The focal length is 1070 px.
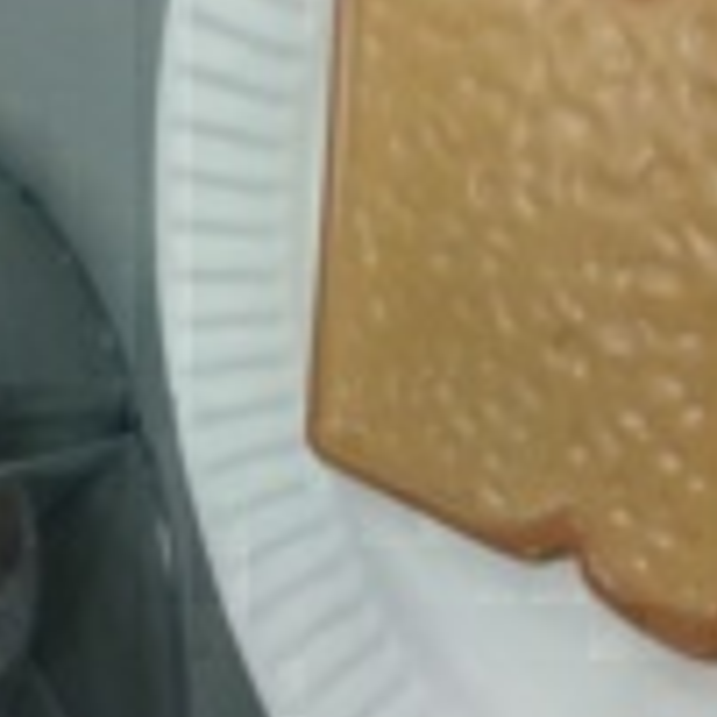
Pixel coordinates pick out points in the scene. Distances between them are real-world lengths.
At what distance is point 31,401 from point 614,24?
0.554 ft

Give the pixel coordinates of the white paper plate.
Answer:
(244, 365)

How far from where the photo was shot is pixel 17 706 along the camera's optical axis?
0.301 meters

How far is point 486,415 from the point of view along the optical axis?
0.145 m

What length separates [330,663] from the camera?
18.3 cm

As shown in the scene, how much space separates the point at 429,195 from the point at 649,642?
6.8cm

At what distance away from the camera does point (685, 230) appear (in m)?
0.120

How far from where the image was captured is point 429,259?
0.493 ft

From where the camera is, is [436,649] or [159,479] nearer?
[436,649]

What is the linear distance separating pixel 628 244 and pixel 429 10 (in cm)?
4.4

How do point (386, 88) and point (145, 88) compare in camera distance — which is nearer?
point (386, 88)

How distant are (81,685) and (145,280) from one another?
0.112 m

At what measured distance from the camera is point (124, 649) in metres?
0.266

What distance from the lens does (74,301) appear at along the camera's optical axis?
0.869 ft

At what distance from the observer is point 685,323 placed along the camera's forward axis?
121 mm

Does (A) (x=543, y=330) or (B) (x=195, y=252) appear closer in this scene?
(A) (x=543, y=330)

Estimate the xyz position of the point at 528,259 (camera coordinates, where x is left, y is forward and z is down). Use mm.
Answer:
(-22, 137, -13)

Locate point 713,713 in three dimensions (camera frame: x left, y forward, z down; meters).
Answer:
(-0.045, 0.138, 0.046)
